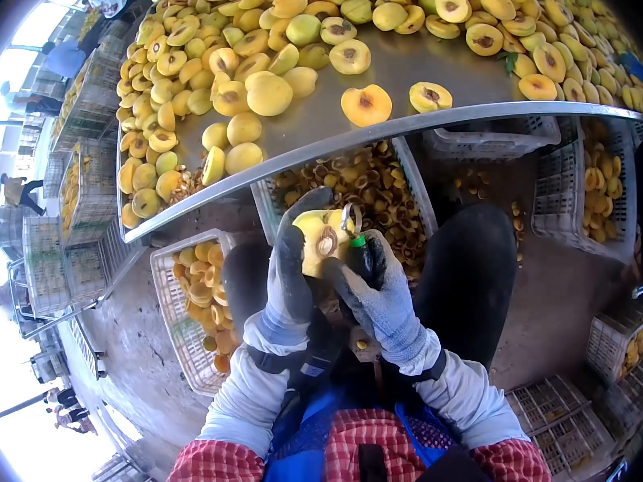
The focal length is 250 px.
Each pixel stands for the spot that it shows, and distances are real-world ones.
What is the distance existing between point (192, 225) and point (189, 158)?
0.577 m

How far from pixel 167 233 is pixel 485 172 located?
128.4 cm

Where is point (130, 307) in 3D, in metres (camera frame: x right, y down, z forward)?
(-1.261, 0.423, 1.218)

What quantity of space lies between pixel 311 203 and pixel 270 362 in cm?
18.5

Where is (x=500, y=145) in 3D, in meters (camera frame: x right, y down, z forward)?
(0.458, -0.250, 0.476)

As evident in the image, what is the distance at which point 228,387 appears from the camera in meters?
0.269

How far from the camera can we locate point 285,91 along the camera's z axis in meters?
0.343

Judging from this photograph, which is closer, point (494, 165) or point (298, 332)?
point (298, 332)

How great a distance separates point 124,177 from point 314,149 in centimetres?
46.1

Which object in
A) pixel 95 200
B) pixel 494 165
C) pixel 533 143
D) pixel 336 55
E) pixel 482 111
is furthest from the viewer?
pixel 95 200

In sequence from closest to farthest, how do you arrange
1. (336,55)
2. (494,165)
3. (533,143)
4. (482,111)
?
(482,111)
(336,55)
(533,143)
(494,165)

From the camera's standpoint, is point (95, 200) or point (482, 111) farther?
point (95, 200)

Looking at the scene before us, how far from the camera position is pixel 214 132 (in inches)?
15.48

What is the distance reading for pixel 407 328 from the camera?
22.7 centimetres

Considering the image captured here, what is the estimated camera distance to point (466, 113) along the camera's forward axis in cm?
25.8

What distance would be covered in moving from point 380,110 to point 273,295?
0.942ft

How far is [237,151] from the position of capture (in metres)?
0.373

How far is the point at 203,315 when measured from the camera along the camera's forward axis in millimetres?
709

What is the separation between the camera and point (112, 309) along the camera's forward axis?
4.265ft

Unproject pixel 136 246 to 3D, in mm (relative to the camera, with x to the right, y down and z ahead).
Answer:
(-840, 15, 891)

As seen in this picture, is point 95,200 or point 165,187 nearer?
point 165,187

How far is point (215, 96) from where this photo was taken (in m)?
0.372

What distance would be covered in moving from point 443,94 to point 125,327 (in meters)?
2.017
